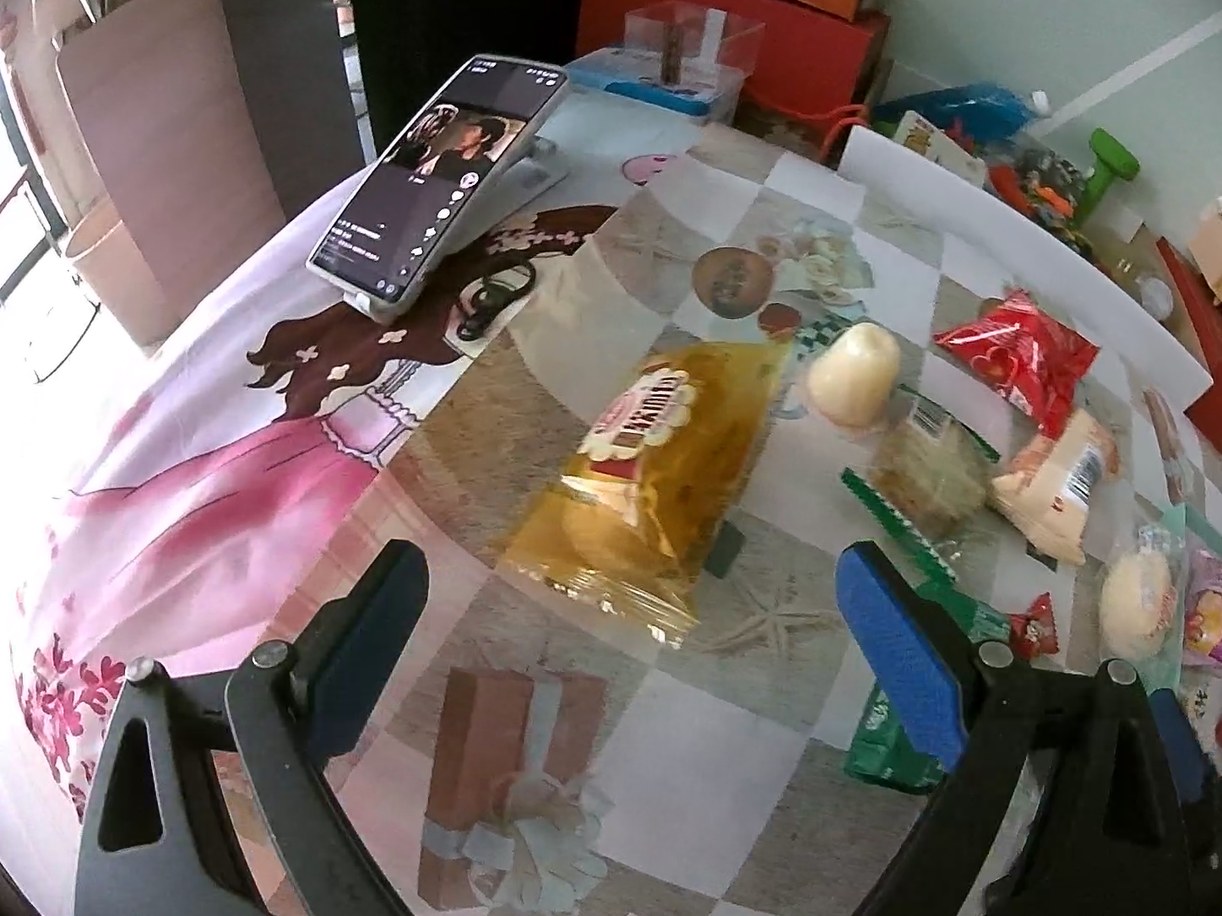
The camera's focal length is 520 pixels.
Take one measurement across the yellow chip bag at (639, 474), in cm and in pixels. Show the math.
Physical size ≈ 8.4 cm
Edges: (595, 603), (684, 348)
Apparent size = √((684 - 595)² + (603 - 348)²) = 270 px
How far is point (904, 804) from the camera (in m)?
0.124
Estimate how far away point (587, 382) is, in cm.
20.6
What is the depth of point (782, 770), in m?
0.135
